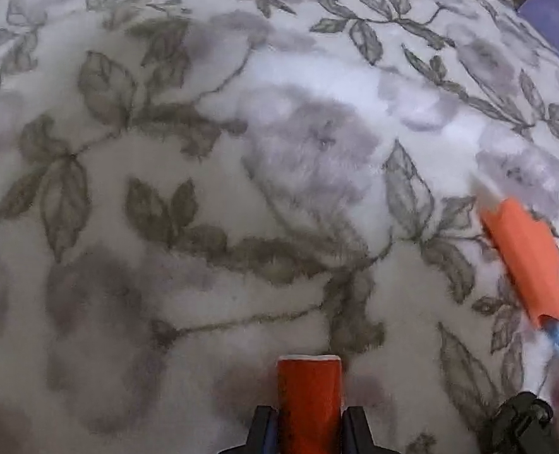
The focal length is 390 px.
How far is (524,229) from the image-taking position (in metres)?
0.160

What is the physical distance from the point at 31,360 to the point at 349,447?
11.0cm

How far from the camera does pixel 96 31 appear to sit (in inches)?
6.75

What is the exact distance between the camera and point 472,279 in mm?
164

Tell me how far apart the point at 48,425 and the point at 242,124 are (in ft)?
0.459

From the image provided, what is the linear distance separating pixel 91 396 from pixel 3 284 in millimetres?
55

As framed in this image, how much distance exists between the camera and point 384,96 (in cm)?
18.6

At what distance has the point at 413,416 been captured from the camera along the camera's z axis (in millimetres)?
133

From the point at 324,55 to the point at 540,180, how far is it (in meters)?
0.151

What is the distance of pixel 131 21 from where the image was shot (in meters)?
0.177

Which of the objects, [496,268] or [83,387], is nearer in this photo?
[83,387]

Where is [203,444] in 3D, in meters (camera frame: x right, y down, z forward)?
(-0.027, 0.072, 0.114)

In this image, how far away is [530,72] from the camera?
0.863 ft

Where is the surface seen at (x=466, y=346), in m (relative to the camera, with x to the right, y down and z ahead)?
(0.083, 0.050, 0.151)

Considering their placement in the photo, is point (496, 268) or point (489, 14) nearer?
point (496, 268)

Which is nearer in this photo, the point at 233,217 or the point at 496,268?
the point at 233,217

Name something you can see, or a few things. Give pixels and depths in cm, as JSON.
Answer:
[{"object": "orange glue stick", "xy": [309, 408], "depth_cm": 10.3}, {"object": "floral blanket", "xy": [107, 185], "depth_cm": 14.1}]

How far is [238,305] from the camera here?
0.135 metres
